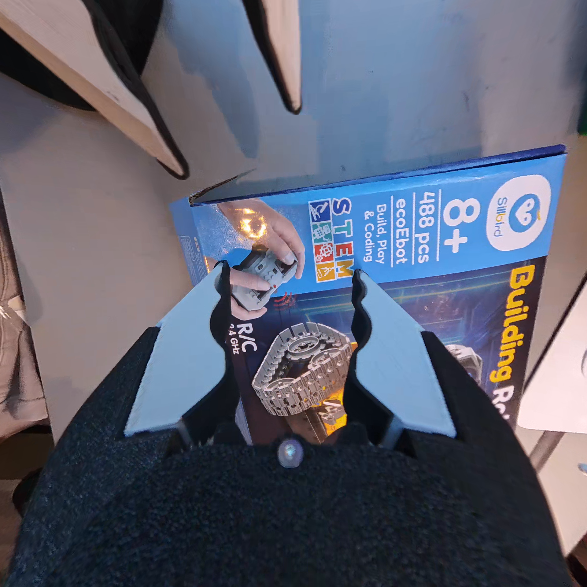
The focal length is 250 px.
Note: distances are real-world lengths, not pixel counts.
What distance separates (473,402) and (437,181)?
12.2 centimetres

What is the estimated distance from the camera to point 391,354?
80mm

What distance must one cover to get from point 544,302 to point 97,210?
42.4cm

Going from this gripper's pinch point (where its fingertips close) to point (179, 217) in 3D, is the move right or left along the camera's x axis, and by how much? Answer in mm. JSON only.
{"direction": "left", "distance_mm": 73}

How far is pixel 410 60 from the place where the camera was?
179 mm

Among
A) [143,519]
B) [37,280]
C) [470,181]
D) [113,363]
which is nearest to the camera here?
[143,519]

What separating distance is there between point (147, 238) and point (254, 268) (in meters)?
0.122

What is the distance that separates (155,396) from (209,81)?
0.696ft

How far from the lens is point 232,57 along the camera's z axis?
17.3 centimetres

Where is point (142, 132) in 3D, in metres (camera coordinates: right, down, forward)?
(-0.055, -0.059, 0.090)

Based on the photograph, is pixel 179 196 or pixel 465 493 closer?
pixel 465 493

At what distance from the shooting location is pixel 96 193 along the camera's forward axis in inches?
7.73

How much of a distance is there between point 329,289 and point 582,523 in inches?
23.49

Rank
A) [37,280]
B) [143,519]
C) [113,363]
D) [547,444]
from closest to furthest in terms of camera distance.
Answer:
[143,519] < [37,280] < [113,363] < [547,444]

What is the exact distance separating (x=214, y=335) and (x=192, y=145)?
6.66 inches

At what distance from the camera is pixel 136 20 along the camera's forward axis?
0.508 ft

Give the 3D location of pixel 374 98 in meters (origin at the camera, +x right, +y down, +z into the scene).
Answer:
(0.061, -0.147, 0.185)

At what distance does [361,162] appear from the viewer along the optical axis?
199 mm

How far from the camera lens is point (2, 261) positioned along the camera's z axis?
204 millimetres

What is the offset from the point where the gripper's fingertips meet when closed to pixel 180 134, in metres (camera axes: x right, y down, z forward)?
(-0.085, -0.106, 0.034)

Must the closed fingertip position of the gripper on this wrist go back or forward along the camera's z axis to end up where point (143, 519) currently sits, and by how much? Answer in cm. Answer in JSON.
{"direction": "back", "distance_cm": 11.0}

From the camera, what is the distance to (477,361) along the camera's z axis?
18.1 cm

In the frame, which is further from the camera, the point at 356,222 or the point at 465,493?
the point at 356,222

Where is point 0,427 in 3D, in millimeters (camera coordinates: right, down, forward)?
(-296, 136, 249)

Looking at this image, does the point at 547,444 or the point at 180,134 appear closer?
the point at 180,134

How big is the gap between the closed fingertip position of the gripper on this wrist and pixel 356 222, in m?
0.046

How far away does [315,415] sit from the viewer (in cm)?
19.3
